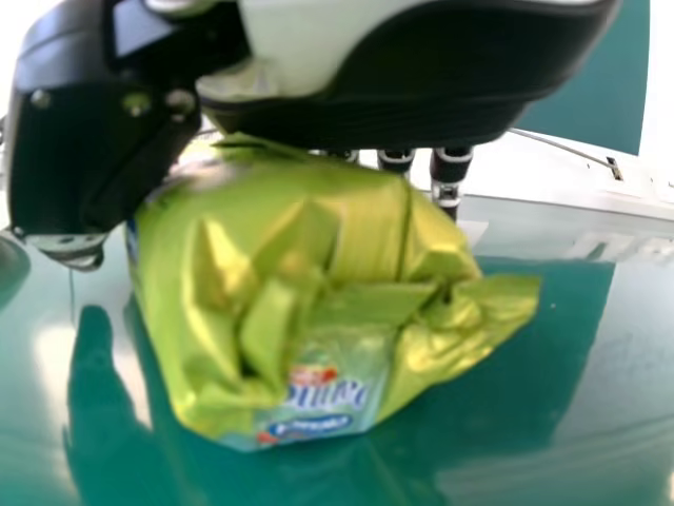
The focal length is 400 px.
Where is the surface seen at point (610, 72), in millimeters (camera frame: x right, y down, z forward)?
(417, -301, 544)

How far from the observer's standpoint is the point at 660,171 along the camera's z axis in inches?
22.11

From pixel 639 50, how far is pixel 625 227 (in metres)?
0.364

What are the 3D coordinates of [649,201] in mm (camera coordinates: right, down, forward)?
(452, -80, 521)

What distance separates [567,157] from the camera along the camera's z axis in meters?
0.520

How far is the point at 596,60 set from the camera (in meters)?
0.535

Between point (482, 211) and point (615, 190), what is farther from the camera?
point (615, 190)

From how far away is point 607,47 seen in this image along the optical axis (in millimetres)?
529

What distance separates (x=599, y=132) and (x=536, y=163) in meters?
0.193

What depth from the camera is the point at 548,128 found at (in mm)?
559

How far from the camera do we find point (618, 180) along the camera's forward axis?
20.52 inches

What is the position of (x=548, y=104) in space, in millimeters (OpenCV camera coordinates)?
(290, -228, 547)

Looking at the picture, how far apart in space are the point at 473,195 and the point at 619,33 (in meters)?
0.425

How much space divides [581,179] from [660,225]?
15.4cm

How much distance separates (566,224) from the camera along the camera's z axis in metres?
0.425

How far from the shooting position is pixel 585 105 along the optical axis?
0.556m

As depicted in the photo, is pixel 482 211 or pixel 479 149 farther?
pixel 479 149

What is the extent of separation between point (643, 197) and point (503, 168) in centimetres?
25.8

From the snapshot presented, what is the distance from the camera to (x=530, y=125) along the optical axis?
1.814ft

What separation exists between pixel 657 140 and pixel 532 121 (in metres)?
0.297
